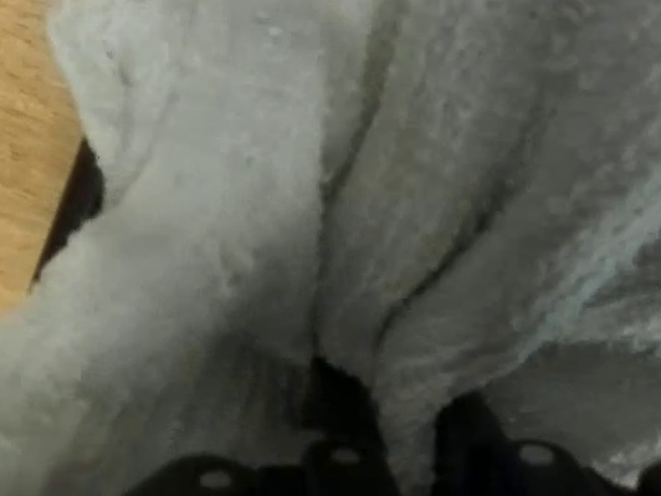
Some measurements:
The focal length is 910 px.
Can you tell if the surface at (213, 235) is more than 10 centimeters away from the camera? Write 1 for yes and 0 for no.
1

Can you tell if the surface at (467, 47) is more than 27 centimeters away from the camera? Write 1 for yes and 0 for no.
0

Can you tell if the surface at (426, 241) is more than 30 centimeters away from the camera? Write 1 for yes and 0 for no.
0

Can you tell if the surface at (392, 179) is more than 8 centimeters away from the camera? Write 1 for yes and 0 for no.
1

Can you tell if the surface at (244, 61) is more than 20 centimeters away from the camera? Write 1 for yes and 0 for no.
0

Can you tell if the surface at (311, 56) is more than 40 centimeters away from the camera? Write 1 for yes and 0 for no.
0

